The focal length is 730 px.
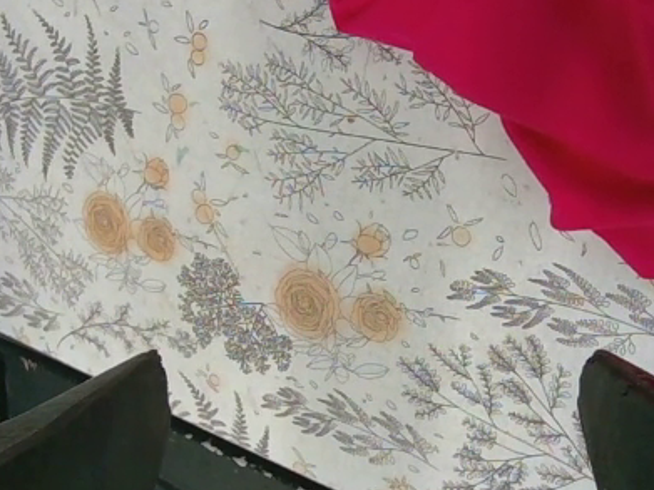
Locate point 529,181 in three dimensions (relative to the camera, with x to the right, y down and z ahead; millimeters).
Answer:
(87, -27, 307)

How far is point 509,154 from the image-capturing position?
0.309m

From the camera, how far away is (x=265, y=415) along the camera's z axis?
424 mm

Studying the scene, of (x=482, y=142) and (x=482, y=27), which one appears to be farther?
(x=482, y=142)

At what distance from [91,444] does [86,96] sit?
362mm

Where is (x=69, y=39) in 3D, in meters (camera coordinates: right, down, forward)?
(-0.147, -0.118, 0.430)

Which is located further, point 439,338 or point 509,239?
point 439,338

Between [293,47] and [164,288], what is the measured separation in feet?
0.559

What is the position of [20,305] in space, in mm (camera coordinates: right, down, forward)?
(-214, 43, 521)

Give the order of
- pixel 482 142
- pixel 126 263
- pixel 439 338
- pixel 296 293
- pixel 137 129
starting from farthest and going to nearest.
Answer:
pixel 126 263
pixel 137 129
pixel 296 293
pixel 439 338
pixel 482 142

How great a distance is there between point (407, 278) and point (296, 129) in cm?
9.2

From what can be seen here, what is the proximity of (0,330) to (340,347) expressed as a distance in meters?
0.292

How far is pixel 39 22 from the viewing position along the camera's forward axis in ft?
1.444

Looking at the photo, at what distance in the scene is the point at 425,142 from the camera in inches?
12.94

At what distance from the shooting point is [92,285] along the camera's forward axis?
475 mm

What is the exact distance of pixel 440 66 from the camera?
0.286 meters

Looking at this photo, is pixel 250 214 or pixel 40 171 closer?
pixel 250 214

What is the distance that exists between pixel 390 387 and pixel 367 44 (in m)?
0.170

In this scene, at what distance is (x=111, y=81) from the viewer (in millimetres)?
422

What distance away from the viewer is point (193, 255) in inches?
16.63

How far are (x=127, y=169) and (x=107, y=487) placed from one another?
336 millimetres

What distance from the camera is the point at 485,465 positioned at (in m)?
0.353

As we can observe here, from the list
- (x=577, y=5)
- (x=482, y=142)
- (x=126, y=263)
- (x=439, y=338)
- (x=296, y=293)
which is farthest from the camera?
(x=126, y=263)
